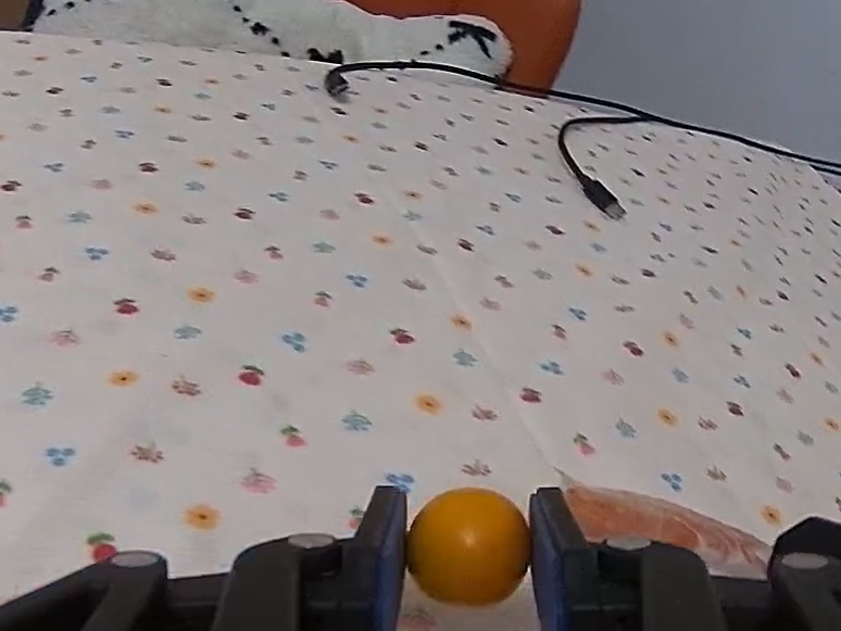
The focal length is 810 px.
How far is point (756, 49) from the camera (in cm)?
124.7
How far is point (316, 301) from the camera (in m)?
0.259
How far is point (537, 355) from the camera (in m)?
0.277
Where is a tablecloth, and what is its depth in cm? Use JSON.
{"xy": [47, 298], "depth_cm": 21.5}
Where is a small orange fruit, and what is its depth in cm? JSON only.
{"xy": [467, 544], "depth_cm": 13.4}
